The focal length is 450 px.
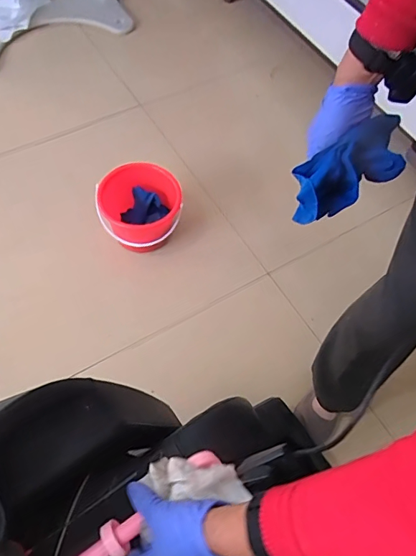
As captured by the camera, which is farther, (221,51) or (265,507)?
(221,51)

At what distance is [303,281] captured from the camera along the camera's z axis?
4.245 feet

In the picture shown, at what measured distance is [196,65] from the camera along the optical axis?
1.769m

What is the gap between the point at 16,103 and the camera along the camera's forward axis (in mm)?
1626

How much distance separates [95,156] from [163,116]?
29.2 cm

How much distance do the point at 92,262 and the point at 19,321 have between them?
26.1 centimetres

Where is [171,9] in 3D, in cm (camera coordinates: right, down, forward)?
(-15.1, -111.5, 189.7)

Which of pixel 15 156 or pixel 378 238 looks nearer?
pixel 378 238

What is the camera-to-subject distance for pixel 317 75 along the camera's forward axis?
184.5cm

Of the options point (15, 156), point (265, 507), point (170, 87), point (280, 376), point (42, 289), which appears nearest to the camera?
point (265, 507)

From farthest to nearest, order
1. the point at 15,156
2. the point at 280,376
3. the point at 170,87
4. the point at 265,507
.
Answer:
the point at 170,87
the point at 15,156
the point at 280,376
the point at 265,507

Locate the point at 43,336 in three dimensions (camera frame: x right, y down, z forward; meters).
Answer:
(-0.444, 0.158, 1.219)

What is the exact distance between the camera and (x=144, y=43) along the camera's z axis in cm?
180.5

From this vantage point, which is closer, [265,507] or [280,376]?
[265,507]

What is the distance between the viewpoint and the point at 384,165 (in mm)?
627

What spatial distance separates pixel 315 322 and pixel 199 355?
32.7 cm

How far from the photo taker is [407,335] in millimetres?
763

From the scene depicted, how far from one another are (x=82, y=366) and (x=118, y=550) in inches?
25.83

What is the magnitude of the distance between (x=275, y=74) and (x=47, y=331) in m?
1.309

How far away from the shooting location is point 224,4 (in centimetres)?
193.0

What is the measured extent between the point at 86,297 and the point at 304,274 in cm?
62.7

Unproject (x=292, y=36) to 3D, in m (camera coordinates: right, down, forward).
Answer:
(0.344, -0.978, 1.852)

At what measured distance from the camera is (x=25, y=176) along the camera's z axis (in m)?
1.488
